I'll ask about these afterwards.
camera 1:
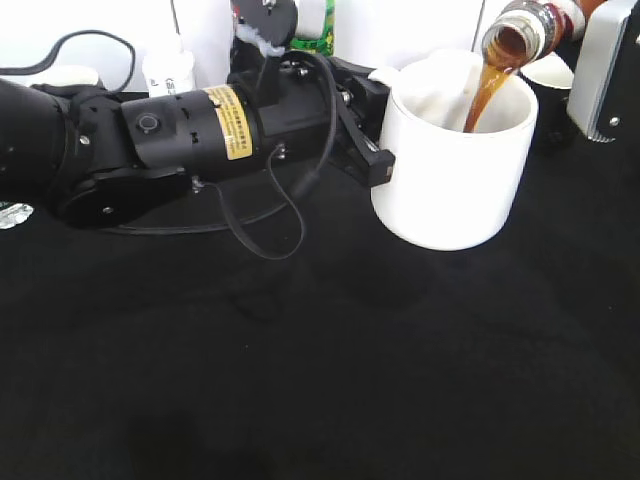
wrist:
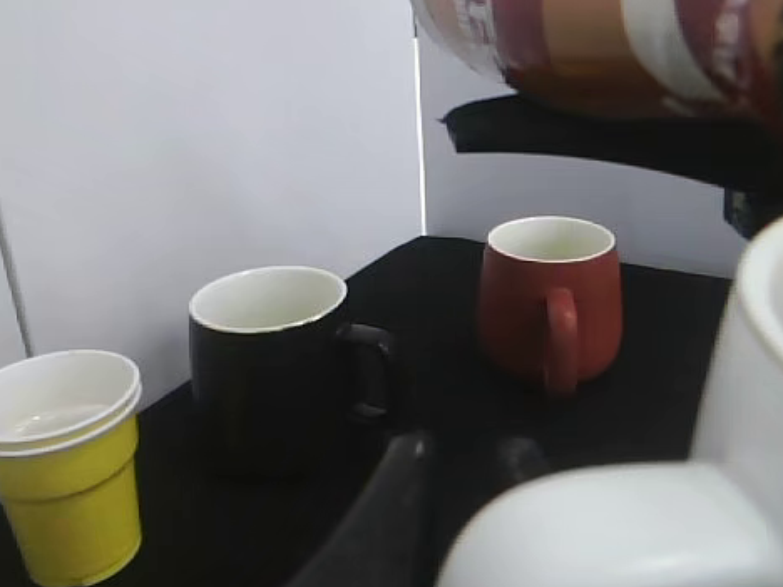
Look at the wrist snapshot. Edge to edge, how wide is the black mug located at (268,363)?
approximately 4.0 inches
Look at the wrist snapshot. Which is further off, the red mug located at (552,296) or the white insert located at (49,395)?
the red mug
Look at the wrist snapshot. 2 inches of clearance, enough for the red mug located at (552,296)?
no
